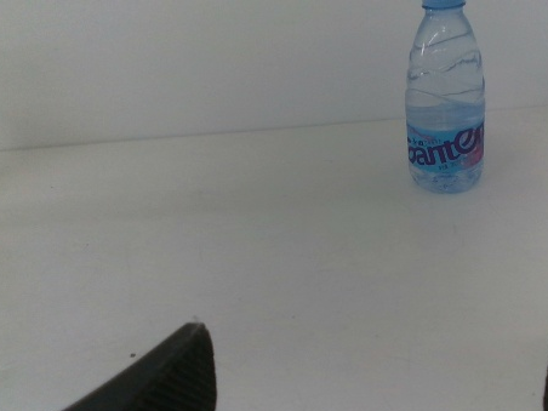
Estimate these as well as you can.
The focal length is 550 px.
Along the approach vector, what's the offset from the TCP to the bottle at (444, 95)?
About 0.333 m along the axis.
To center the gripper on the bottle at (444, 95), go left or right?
From what I can see, right.
